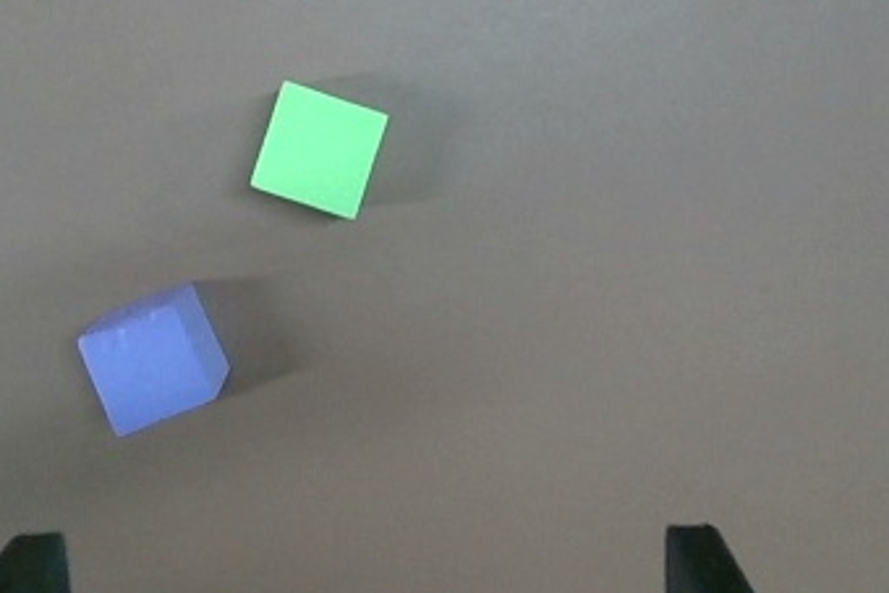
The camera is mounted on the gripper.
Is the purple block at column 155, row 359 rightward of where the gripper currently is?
No

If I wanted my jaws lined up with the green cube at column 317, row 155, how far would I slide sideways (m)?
It's 0.051 m left.

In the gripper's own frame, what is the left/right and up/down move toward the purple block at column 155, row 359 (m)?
You'd move 0.140 m left and 0.086 m down.

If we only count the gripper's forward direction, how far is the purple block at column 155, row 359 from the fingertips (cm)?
38.2 cm from the fingertips.

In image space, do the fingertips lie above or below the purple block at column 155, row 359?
In the 2D image, the fingertips are below the purple block at column 155, row 359.

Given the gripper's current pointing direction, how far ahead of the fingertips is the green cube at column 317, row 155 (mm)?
394 mm or so.

